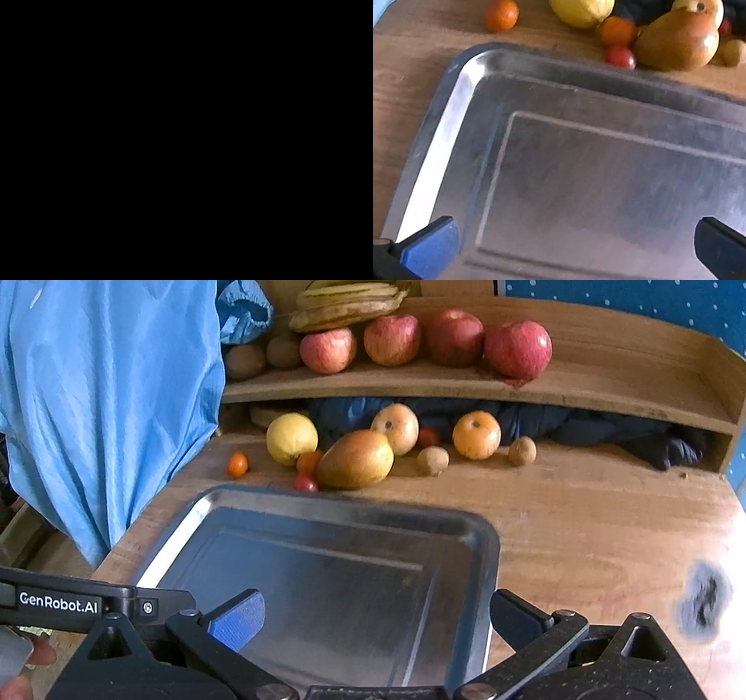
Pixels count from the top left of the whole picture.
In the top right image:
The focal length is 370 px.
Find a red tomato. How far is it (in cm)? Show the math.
Pixel: (620, 57)
Edge pixels: (604, 53), (634, 59)
Span in pixels = √((634 - 604)² + (59 - 53)²) = 31 px
Actual span ≈ 2.4 cm
Depth = focal length · actual span / span in pixels = 370 · 2.4 / 31 = 28.6 cm
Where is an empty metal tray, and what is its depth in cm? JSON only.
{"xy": [484, 84], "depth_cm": 26.2}
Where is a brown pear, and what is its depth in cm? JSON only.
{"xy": [677, 42], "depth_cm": 27.6}
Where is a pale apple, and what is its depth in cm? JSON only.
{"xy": [699, 3], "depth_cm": 31.2}
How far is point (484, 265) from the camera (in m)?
0.195
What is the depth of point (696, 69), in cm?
31.7
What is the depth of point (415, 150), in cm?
21.0
